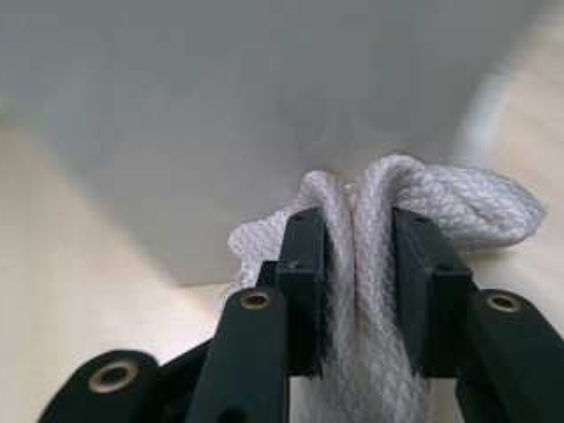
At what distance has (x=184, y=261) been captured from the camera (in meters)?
0.136

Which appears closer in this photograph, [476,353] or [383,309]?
[476,353]

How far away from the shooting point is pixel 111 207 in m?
0.098

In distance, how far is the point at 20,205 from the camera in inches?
8.42

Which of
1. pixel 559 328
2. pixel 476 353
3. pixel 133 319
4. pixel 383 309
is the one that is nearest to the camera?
pixel 476 353

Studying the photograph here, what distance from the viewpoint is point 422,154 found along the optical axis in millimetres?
101

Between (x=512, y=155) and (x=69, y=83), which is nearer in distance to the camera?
(x=69, y=83)

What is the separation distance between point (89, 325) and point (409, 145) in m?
0.143

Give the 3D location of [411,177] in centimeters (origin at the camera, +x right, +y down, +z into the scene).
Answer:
(3.4, -0.9, 9.7)

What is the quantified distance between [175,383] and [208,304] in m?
0.090

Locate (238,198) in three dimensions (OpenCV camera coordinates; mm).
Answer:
(-11, -4, 105)

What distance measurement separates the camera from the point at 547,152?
0.168 m

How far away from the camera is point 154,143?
86 millimetres

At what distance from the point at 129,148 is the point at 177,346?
0.279ft

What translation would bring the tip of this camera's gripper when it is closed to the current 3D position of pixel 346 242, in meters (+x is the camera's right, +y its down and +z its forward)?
(-0.005, 0.001, -0.022)

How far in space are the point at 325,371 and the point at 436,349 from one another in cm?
2.3

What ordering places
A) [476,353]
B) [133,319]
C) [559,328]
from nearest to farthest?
[476,353]
[559,328]
[133,319]

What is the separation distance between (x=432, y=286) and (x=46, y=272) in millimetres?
177

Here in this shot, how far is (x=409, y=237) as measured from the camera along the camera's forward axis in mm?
81

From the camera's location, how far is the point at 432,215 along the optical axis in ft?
0.317

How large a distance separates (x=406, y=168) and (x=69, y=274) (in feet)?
0.513

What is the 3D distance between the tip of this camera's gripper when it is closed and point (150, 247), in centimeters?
6.1

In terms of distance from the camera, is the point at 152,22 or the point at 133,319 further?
the point at 133,319

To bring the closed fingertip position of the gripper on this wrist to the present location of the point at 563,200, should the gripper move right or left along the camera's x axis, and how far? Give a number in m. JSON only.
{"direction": "right", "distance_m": 0.100}

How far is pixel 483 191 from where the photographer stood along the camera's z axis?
9.2 centimetres

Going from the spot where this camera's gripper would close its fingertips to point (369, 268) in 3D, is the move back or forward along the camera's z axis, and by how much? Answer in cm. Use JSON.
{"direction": "back", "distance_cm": 2.5}

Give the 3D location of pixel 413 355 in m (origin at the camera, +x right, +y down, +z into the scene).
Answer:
(0.026, 0.029, 0.075)
